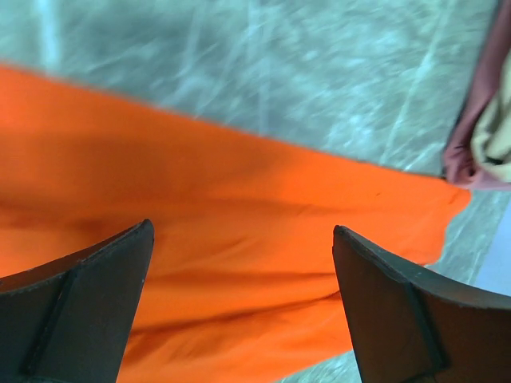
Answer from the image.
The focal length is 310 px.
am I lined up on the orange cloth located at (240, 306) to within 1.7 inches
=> No.
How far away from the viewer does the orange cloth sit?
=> About 9.0 inches.
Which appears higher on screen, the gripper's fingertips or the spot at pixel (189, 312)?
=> The gripper's fingertips.
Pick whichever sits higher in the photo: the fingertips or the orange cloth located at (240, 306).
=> The fingertips.
